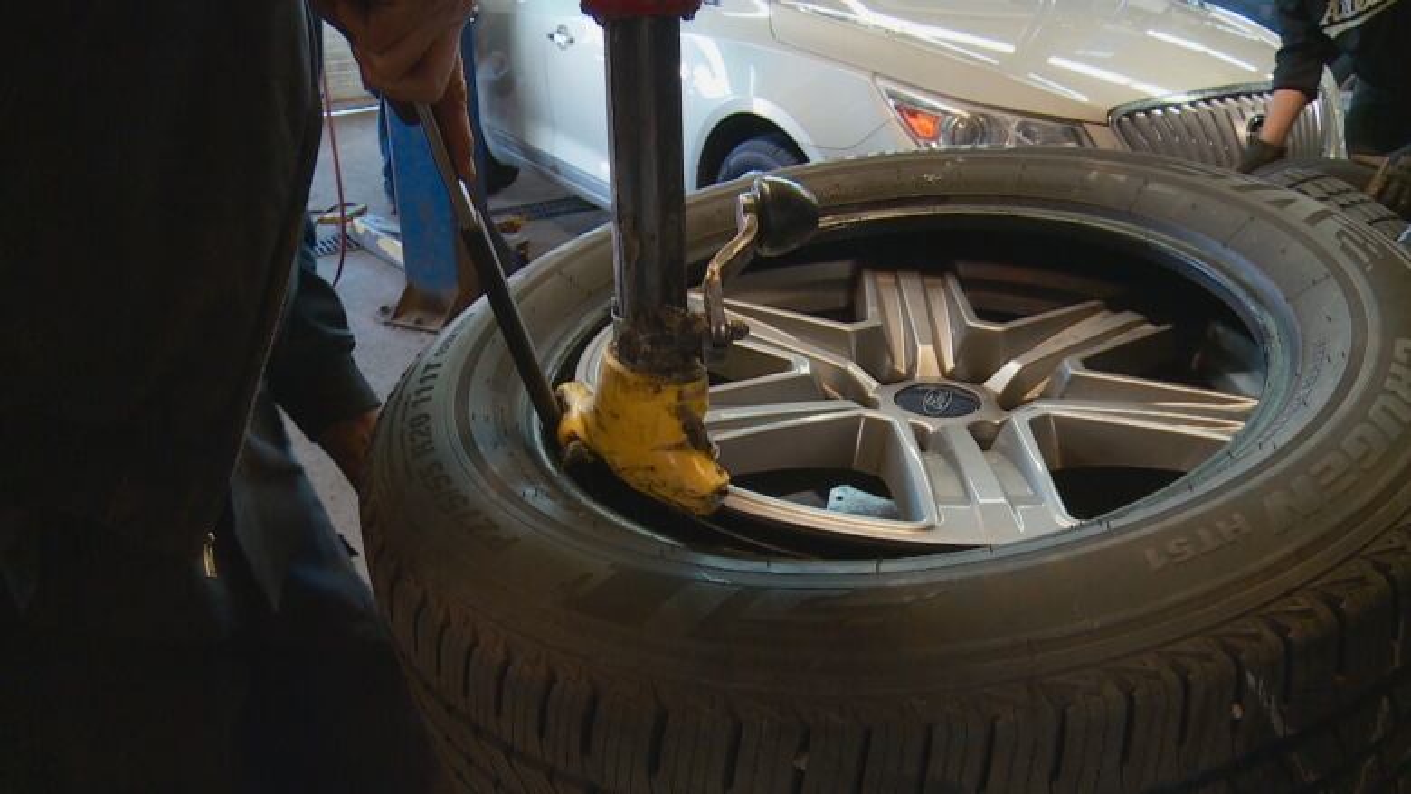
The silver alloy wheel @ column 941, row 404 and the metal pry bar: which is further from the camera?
the silver alloy wheel
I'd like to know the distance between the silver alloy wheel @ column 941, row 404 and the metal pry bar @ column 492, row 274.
~0.45 meters
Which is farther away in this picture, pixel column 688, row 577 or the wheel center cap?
the wheel center cap
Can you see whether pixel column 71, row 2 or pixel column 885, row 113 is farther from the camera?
pixel column 885, row 113
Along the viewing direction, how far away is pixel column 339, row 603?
~1.31 meters
